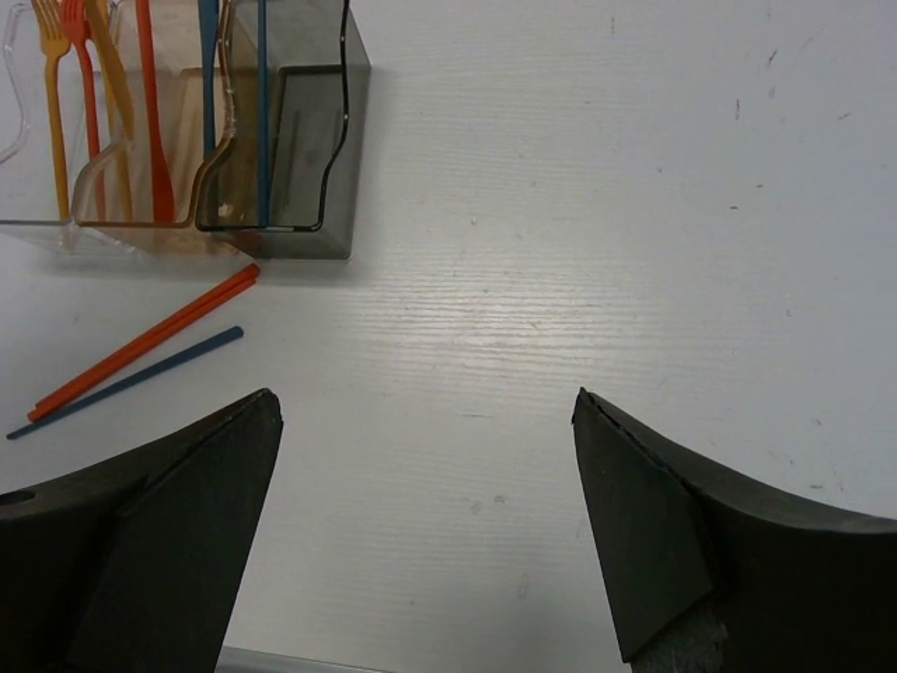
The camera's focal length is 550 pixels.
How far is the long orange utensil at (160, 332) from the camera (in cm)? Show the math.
Actual span: about 19.5 cm
Edges: (28, 418), (258, 270)
Span in the image = sqrt((258 - 28)^2 + (418 - 270)^2) = 274 px
Depth = focal length * actual span / span in the image = 550 * 19.5 / 274 = 39.1 cm
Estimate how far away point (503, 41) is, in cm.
38.1
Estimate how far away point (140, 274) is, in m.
0.394
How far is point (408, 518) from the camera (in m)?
0.335
